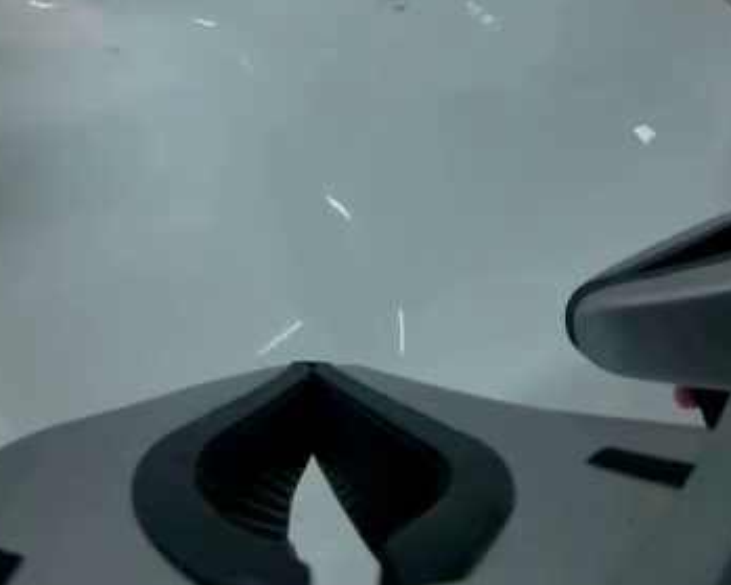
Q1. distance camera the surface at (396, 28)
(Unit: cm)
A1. Roughly 27.1 cm

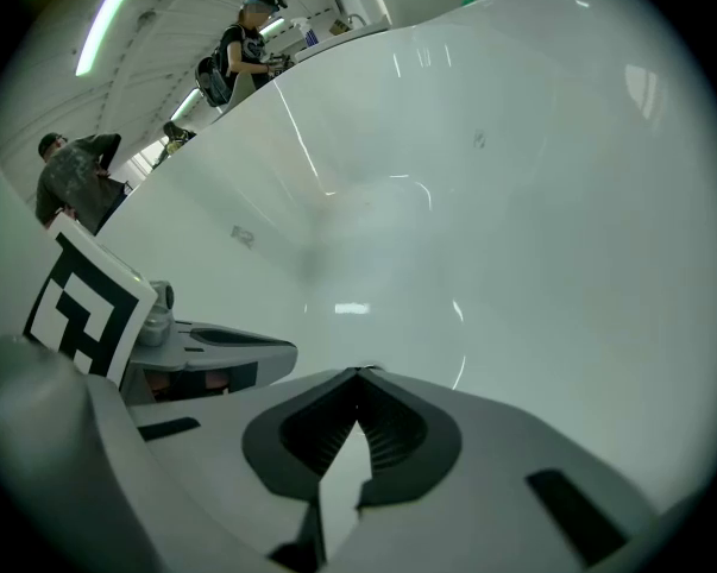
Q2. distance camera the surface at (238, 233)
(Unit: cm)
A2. Roughly 35.1 cm

